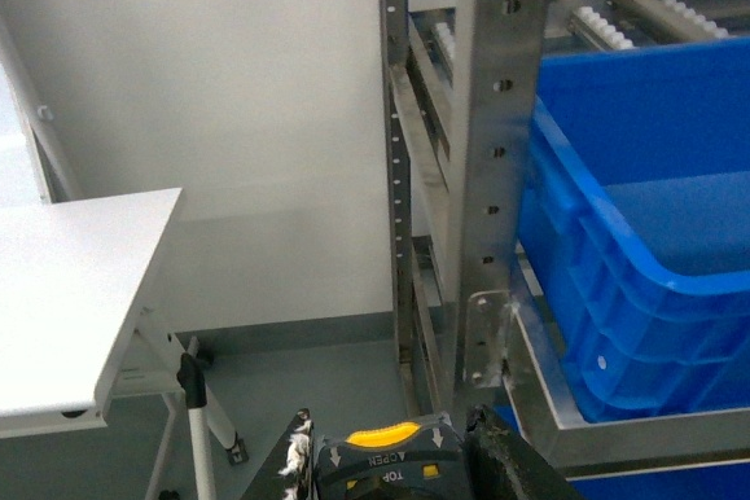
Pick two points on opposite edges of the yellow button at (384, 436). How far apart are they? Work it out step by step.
True size ≈ 1.3 cm
Edges: (350, 443), (419, 429)
Apparent size = √((419 - 350)² + (443 - 429)²) = 70 px
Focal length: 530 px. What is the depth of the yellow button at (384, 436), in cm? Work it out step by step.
Depth = focal length · true size / apparent size = 530 · 1.3 / 70 = 9.8 cm
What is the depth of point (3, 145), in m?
0.901
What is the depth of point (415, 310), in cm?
127.6
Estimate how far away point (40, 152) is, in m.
0.906
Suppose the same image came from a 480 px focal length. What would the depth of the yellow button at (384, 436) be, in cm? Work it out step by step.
Depth = focal length · true size / apparent size = 480 · 1.3 / 70 = 8.9 cm
